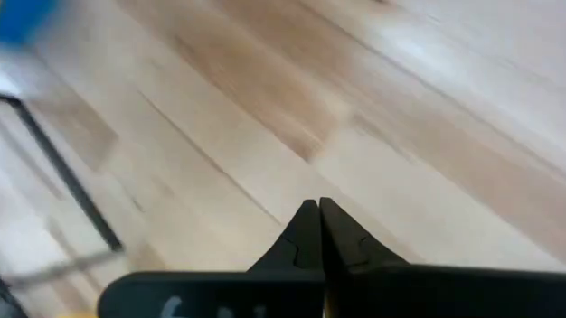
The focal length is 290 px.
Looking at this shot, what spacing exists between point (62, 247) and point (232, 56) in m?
0.257

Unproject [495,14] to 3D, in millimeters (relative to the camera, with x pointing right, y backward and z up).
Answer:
(115, -157, 78)

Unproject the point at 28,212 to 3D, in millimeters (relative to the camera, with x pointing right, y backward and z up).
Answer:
(-272, -306, -57)

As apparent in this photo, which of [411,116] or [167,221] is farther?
[167,221]

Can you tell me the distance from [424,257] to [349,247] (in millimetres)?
129

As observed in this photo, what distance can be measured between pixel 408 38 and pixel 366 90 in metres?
0.038

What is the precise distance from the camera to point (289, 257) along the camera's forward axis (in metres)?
0.063

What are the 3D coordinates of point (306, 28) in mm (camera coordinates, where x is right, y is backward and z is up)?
(16, -195, 87)

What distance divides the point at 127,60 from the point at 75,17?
3.21 inches

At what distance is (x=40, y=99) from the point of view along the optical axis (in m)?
0.298

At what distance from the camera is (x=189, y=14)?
229mm

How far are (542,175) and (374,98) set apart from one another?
3.76 inches

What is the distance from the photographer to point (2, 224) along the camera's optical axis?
0.972ft

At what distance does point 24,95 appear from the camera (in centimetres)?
30.6

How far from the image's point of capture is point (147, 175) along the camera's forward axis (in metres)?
0.247

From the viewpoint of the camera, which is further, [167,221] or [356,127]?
[167,221]

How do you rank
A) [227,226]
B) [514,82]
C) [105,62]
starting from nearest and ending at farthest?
[514,82]
[227,226]
[105,62]

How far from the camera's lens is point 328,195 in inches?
7.55

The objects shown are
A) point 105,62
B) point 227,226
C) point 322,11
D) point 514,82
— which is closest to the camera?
point 514,82

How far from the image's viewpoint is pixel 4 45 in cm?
31.6

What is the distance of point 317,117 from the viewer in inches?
7.61

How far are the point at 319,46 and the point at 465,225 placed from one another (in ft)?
0.457

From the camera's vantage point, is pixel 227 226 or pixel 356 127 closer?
pixel 356 127
